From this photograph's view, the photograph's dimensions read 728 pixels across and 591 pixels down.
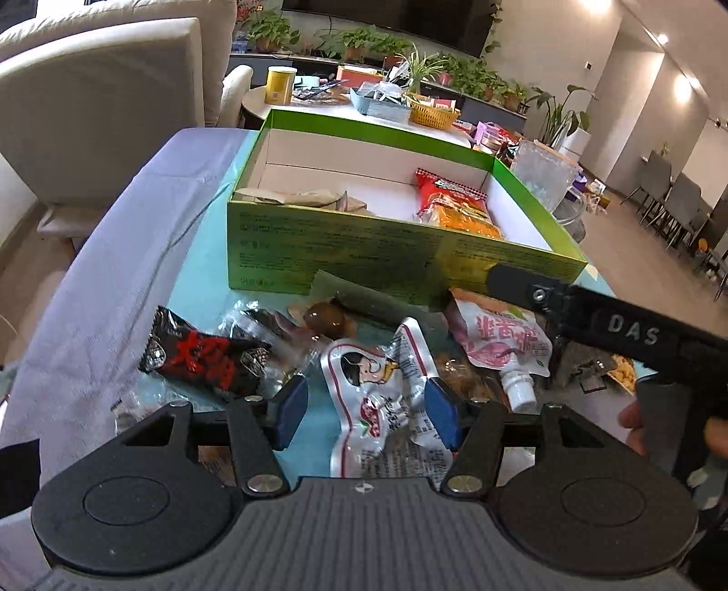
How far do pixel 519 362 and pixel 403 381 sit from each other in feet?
0.29

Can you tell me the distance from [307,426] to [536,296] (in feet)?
0.43

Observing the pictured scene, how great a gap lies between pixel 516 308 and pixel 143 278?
0.27 metres

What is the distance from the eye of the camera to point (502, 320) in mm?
212

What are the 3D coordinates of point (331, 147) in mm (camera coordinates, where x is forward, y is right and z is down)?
(356, -36, -178)

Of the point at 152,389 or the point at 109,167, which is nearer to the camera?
the point at 152,389

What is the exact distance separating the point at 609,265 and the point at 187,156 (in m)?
2.37

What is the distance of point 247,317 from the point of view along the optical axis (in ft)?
0.63

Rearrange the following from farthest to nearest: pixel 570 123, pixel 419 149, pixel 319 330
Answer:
1. pixel 570 123
2. pixel 419 149
3. pixel 319 330

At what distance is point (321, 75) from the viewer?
1.97 m

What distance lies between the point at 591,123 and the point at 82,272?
14.135ft

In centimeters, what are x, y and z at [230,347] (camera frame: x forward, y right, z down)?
(17.2, -7.1, 2.3)

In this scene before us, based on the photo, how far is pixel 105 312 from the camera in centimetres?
18.1

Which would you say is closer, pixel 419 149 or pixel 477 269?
pixel 477 269

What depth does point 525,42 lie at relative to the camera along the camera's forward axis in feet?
6.60

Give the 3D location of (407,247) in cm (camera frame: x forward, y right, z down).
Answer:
(21.5, 2.8, -3.7)

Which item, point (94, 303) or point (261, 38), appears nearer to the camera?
point (94, 303)

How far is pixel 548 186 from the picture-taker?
0.36 metres

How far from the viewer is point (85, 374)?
0.15 meters

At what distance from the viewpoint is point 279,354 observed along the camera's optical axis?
184mm

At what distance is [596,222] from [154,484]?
3.09 metres

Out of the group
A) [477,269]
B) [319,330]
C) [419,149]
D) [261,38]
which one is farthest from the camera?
[261,38]

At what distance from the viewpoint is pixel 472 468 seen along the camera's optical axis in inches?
2.52
